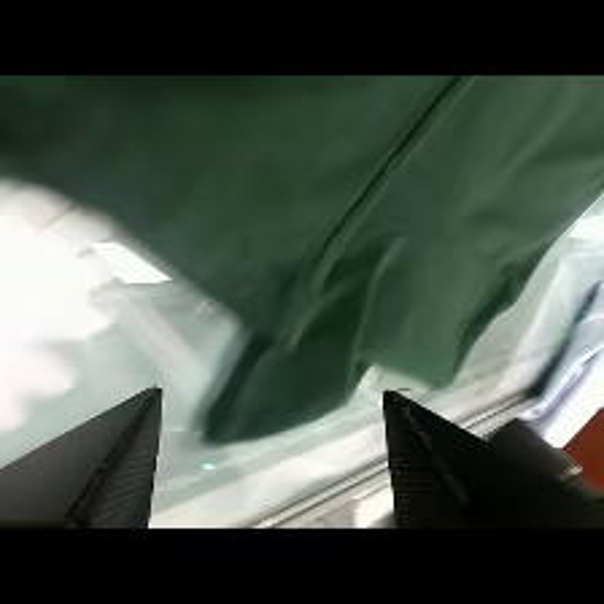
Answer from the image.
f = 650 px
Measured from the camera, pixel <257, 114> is 8.0 inches away.
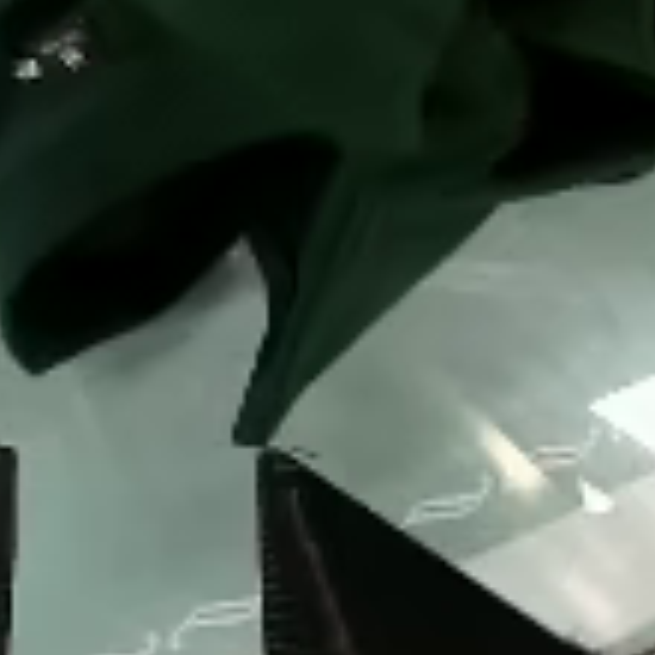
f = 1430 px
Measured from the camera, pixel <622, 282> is 16.7 inches away.
